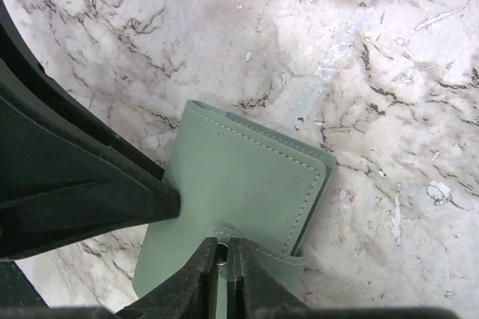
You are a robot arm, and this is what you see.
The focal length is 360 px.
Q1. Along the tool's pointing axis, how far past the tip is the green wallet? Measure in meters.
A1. 0.023 m.

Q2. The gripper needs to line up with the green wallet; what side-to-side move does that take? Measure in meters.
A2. Right by 0.010 m.

